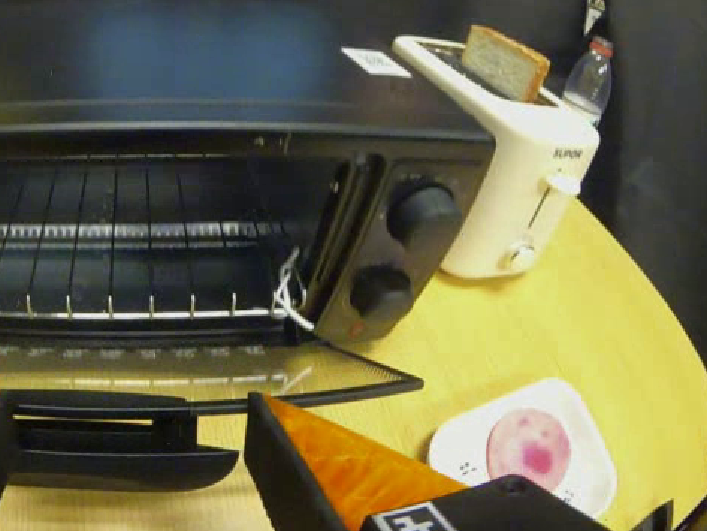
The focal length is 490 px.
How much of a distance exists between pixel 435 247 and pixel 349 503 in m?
0.192

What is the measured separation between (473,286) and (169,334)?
279 millimetres

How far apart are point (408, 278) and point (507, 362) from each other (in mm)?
164

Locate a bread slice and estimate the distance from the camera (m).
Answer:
[505,63], 0.412 m

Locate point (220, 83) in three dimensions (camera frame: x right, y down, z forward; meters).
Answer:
(-0.054, -0.093, 0.197)

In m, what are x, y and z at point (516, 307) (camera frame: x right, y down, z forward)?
(0.156, 0.046, 0.440)

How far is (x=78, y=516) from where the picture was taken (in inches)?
7.87

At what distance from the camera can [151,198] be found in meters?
0.309

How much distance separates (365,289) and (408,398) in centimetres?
11.3

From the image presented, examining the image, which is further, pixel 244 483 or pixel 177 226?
pixel 177 226

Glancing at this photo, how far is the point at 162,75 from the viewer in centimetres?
19.0

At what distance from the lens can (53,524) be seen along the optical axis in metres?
0.190

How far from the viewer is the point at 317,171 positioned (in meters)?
0.242

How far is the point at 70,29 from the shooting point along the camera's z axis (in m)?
0.220

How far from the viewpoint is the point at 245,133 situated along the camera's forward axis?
6.87 inches

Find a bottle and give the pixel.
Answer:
(591, 80)

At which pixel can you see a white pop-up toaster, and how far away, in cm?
[525,169], 34.9 cm

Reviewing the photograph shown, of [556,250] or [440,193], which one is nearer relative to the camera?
[440,193]

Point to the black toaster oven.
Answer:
(127, 213)

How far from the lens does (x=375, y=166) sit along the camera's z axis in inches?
8.44

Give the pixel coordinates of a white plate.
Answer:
(586, 491)

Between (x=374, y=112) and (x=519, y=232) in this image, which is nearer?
(x=374, y=112)
